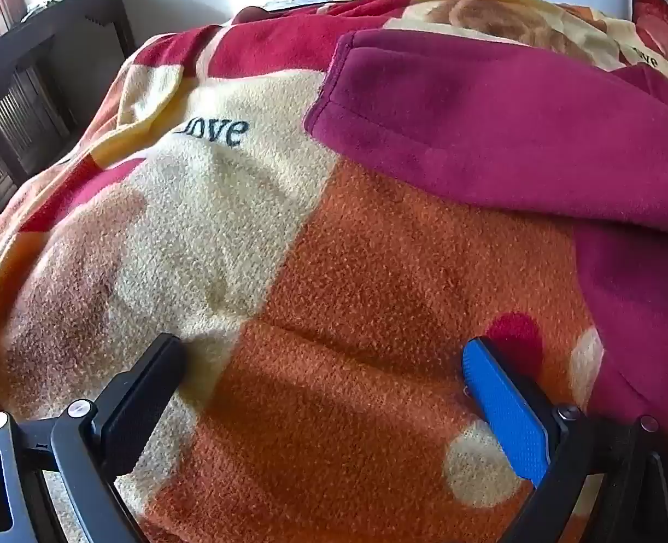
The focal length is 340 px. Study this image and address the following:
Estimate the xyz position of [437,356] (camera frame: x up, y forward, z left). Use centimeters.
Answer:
(-2.7, 9.9, -3.2)

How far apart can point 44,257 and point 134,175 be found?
63mm

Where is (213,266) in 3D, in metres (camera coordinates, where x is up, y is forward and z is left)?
(0.002, 0.111, 0.041)

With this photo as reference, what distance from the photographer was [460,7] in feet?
0.651

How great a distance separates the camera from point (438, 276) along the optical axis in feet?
0.365

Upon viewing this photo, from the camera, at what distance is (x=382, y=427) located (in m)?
0.088

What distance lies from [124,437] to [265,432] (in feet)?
0.131

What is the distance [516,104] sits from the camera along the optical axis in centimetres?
11.0

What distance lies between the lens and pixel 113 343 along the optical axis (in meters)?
0.098

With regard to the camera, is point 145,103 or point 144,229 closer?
point 144,229

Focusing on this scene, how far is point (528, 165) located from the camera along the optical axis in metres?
0.098

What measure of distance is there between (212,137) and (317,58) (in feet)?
0.248

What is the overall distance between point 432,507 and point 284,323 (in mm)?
72

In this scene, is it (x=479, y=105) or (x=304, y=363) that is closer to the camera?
(x=304, y=363)

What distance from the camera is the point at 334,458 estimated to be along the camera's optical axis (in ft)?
0.277

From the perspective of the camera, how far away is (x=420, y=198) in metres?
0.127

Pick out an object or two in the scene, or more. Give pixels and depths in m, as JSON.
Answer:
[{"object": "dark magenta fleece garment", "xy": [519, 133], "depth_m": 0.106}]
